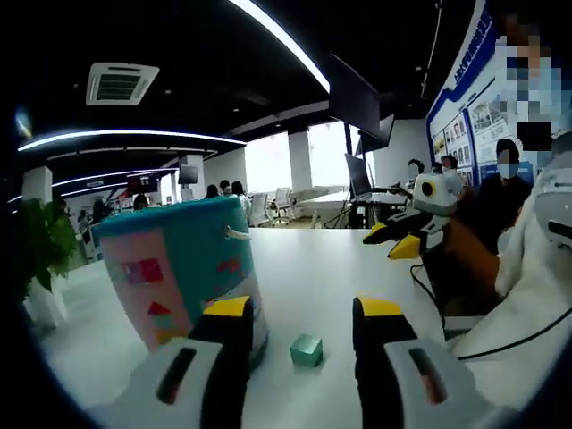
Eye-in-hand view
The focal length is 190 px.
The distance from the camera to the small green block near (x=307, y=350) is 0.171m.
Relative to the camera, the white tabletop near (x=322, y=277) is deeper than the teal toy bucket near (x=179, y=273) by 0.287m.
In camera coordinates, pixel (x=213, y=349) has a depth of 0.053m.
